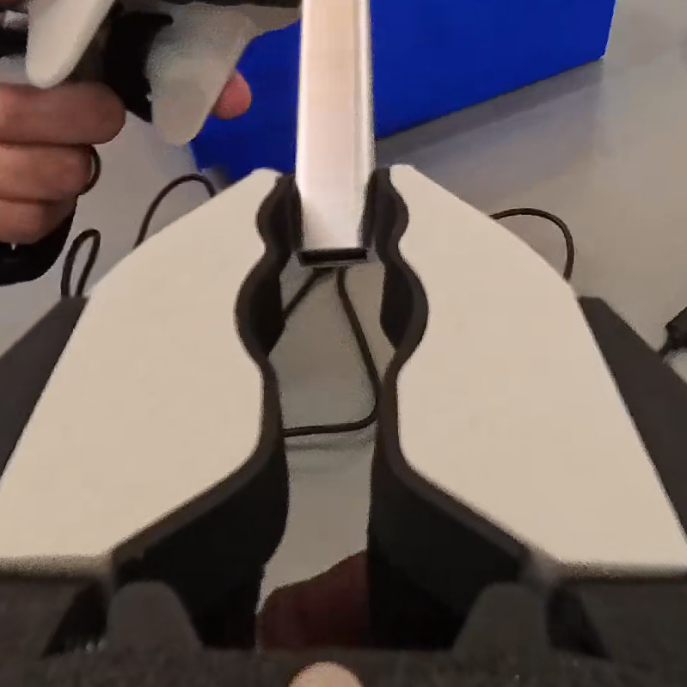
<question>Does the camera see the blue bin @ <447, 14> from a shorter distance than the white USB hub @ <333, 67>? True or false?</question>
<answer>False</answer>
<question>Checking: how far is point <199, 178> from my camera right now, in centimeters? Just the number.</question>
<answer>40.4</answer>
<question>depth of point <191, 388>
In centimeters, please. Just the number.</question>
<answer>8.2</answer>
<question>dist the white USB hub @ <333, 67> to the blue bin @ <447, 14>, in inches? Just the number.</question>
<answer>10.3</answer>
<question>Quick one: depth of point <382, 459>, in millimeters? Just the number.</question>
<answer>77</answer>
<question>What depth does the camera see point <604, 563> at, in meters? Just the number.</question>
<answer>0.067</answer>
